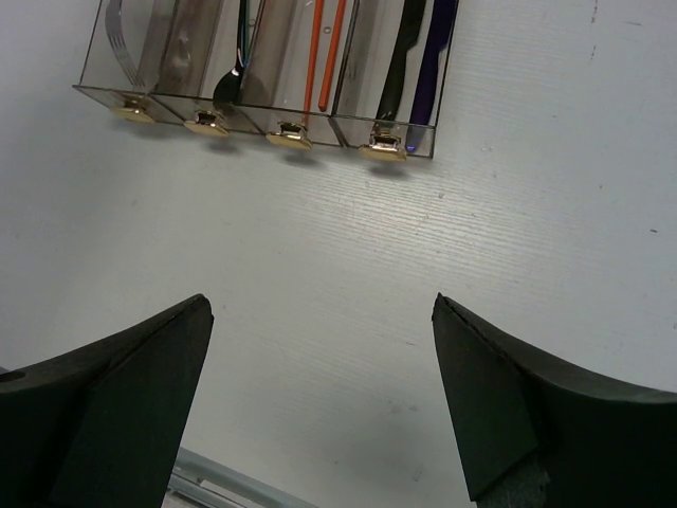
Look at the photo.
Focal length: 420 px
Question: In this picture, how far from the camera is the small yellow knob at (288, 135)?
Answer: It's roughly 35.1 cm from the lens.

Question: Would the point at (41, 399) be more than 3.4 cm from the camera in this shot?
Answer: yes

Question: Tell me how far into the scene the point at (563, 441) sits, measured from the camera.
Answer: The point at (563, 441) sits about 6.5 cm away.

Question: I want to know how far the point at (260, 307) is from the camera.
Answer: It's roughly 38.0 cm from the lens.

